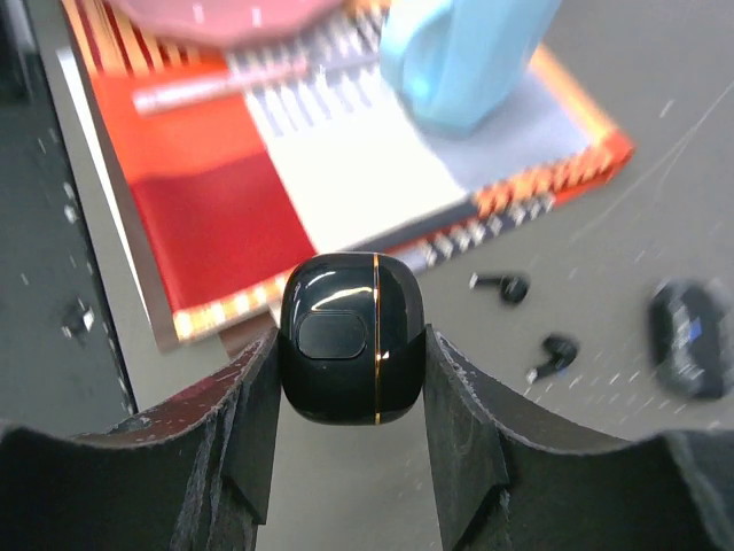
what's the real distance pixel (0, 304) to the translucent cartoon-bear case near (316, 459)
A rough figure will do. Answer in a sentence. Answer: I can't answer that: there isn't a translucent cartoon-bear case in the photo.
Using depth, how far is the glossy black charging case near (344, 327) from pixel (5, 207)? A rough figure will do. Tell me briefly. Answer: Best guess: 24 centimeters.
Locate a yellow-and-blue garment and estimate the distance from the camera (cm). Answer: No yellow-and-blue garment in view, so I can't say.
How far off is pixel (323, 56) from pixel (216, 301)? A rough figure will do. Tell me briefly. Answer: Just about 20 centimeters.
